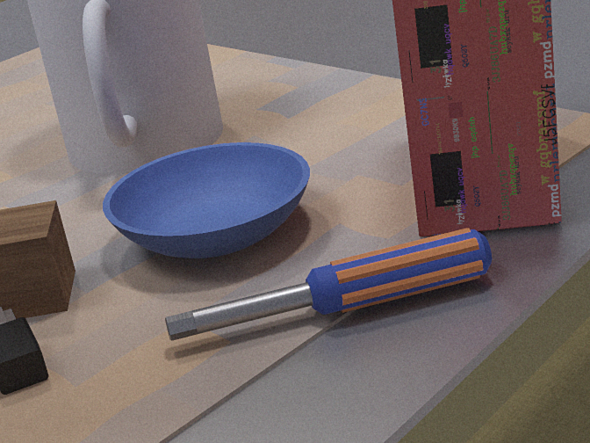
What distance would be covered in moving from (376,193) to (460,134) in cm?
7.3

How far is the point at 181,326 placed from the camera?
0.40 m

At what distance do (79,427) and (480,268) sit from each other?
0.496ft

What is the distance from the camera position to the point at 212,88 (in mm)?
573

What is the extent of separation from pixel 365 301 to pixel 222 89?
270mm

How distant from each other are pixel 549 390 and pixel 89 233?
1.15 m

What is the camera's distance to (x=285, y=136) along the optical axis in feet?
1.86

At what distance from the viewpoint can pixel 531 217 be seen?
1.455ft

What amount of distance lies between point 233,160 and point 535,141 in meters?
0.14

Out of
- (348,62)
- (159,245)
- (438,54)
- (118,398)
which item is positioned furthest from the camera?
(348,62)

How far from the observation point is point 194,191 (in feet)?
1.65

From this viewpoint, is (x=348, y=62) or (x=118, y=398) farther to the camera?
(x=348, y=62)

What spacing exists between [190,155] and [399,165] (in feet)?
0.31

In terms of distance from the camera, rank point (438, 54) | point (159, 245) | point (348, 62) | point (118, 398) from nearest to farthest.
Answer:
point (118, 398) → point (438, 54) → point (159, 245) → point (348, 62)

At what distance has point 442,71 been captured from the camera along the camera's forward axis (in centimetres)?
41.8

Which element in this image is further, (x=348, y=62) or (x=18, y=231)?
(x=348, y=62)

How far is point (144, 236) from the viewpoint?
0.44m

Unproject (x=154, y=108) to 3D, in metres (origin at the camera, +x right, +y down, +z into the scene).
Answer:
(-0.068, -0.054, 0.543)

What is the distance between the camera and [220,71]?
0.67 metres

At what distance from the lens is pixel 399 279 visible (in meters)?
0.40

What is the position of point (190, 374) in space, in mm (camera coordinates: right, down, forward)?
(-36, 53, 389)

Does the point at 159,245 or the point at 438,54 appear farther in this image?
the point at 159,245

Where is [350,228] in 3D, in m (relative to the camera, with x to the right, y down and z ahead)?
(0.023, 0.003, 0.468)
